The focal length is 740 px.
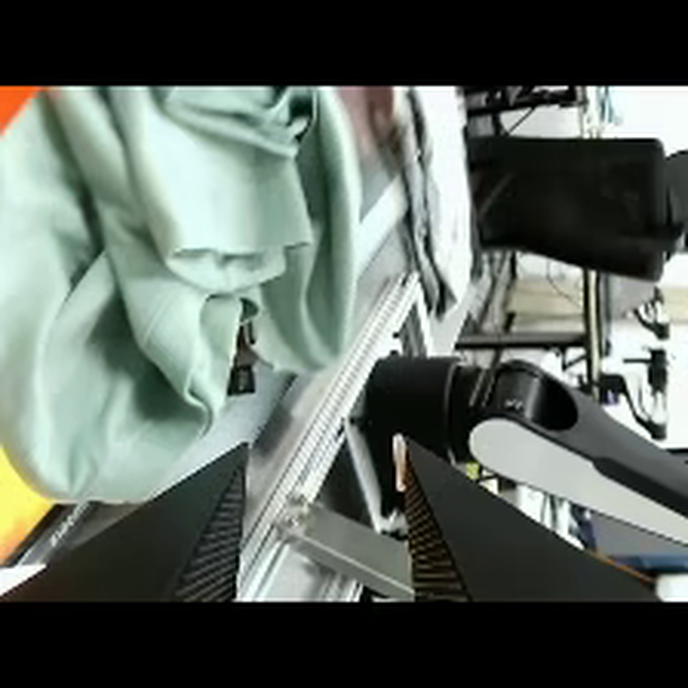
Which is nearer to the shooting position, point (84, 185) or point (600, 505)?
point (84, 185)

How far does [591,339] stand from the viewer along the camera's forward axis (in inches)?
106.23

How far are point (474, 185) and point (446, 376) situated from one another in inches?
52.05

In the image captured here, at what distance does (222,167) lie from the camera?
370mm

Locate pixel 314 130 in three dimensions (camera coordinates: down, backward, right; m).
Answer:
(-0.126, -0.411, -0.003)

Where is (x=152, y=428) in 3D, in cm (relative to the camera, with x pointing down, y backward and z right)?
(3.7, -37.0, -8.5)

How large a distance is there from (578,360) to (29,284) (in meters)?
3.010

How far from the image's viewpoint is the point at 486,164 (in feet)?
5.830

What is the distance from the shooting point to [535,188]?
1.770 metres

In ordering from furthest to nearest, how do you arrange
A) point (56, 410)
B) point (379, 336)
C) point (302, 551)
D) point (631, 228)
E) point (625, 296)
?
point (625, 296) → point (631, 228) → point (379, 336) → point (302, 551) → point (56, 410)

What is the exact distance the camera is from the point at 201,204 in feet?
1.167

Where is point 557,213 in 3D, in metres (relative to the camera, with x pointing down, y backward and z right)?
(-0.347, -1.795, 0.576)

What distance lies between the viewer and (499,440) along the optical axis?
1.801ft

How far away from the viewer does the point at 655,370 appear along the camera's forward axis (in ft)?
9.526

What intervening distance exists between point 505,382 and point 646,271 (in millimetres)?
1411

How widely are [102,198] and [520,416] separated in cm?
33.7

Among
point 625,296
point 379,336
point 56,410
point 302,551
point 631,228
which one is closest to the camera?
point 56,410

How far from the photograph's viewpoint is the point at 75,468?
12.96 inches

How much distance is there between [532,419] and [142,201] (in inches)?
13.34

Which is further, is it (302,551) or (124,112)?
(302,551)

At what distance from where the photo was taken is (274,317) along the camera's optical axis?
45.3cm

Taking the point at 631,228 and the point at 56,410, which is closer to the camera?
the point at 56,410

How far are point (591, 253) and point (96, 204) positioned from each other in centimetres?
169.9
